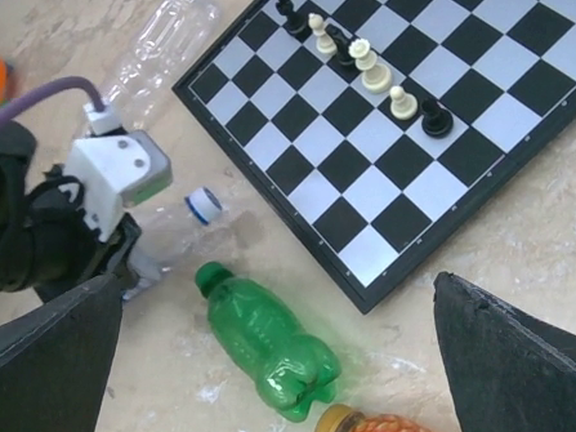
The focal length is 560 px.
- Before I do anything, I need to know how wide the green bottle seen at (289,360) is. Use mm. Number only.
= 57
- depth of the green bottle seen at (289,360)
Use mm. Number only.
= 388
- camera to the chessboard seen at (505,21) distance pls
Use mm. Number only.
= 438
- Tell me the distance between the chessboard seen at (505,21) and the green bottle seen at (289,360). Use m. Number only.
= 0.310
